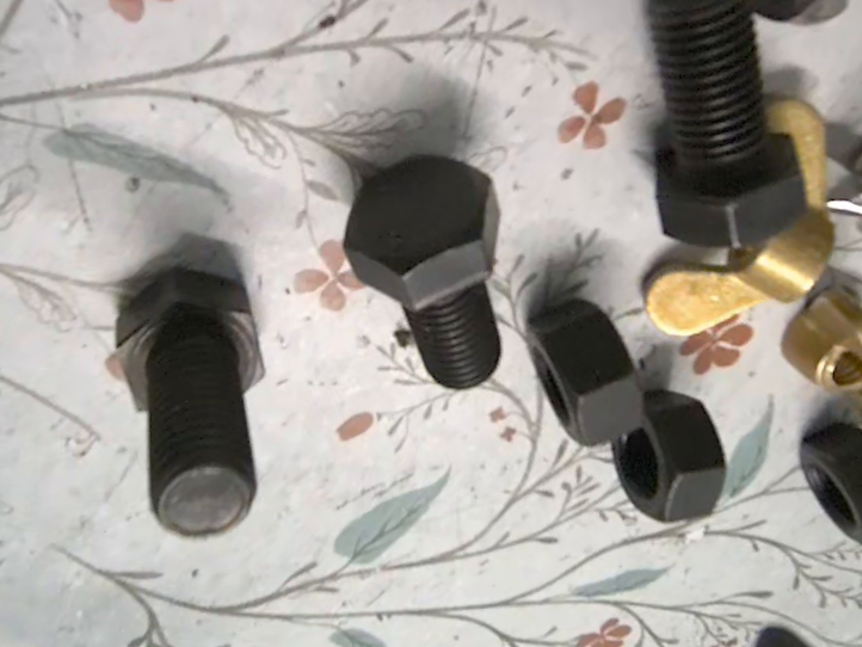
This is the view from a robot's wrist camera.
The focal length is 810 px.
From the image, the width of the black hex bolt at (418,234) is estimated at 0.022 m.
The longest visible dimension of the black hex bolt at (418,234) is 0.036 m.
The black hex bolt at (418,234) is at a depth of 0.127 m.
